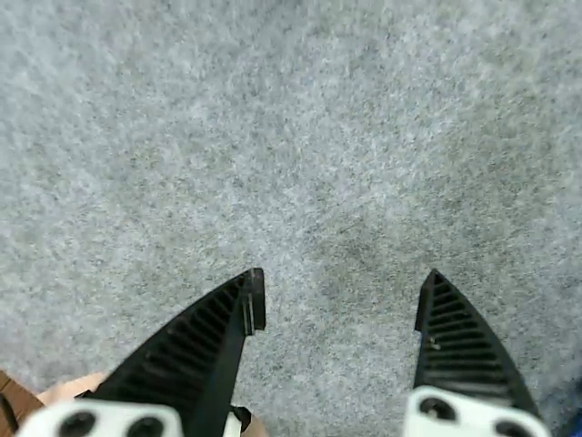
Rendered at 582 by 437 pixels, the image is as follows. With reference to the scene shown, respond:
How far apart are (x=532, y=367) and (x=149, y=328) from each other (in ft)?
0.64

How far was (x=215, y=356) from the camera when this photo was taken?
0.09m

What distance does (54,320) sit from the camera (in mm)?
197

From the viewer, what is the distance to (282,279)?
0.624 ft

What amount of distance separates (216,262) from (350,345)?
7.9 centimetres

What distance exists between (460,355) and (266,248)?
10.6cm

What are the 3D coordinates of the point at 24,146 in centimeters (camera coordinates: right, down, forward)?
(-10.3, -2.7, 16.7)

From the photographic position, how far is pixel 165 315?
197 mm

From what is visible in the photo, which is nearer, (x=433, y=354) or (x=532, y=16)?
(x=433, y=354)

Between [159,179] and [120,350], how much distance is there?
0.302ft

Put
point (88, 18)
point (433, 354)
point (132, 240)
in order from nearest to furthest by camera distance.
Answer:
point (433, 354)
point (88, 18)
point (132, 240)

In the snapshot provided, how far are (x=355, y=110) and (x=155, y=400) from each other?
0.12 metres

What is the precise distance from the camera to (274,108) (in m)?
0.16

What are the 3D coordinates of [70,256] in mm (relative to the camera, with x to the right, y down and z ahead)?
(-93, 19, 185)

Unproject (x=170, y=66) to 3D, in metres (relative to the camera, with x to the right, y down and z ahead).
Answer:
(-0.041, -0.054, 0.154)

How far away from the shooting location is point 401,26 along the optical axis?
152 mm

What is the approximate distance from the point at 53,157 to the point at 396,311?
165mm

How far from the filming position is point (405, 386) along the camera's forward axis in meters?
0.22

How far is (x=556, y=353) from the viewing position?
0.691 feet

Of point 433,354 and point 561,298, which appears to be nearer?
point 433,354

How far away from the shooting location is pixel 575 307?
0.20 m

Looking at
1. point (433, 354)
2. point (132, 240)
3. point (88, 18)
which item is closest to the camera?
point (433, 354)

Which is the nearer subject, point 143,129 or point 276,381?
point 143,129
